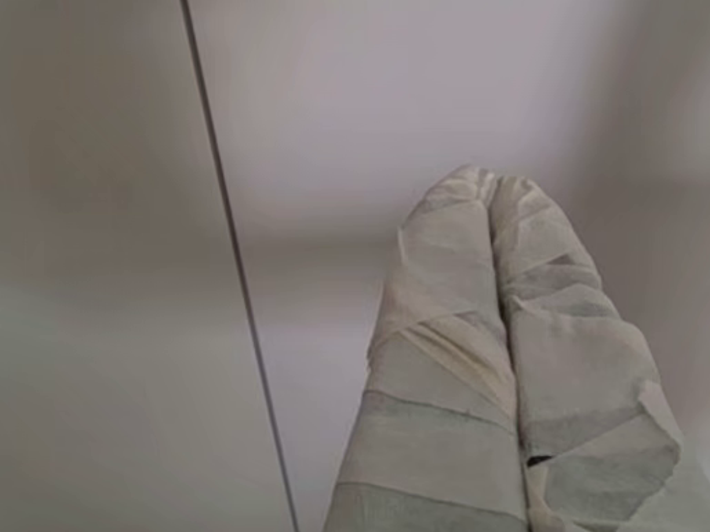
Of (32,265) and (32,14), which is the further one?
(32,265)

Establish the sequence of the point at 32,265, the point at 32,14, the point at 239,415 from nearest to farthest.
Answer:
the point at 32,14 < the point at 32,265 < the point at 239,415

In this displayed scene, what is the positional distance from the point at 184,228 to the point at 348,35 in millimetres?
191

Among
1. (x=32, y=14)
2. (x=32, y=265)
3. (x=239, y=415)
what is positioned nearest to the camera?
(x=32, y=14)

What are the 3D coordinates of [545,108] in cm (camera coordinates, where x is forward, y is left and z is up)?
(58.5, -12.1, 10.4)

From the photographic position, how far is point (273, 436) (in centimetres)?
83.9

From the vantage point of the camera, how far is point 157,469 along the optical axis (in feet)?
2.832

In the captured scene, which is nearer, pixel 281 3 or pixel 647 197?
pixel 281 3

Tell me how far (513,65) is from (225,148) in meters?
0.192

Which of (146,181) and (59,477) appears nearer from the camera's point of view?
(146,181)

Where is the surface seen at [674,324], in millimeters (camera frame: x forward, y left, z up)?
(763, -270, -49)

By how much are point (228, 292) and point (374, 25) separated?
253 millimetres

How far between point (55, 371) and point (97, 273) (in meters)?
0.122

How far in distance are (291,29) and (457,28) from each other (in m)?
0.098

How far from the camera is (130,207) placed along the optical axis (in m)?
0.620

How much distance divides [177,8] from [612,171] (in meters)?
0.315

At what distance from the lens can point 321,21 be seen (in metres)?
0.528

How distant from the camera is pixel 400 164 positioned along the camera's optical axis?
61.3 centimetres

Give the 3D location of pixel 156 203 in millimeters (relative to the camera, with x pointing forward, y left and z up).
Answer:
(621, 137, 43)

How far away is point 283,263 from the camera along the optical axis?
675 mm

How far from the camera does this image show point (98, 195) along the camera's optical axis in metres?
0.609

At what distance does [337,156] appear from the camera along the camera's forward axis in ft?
1.978

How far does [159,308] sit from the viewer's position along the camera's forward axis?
2.293 ft
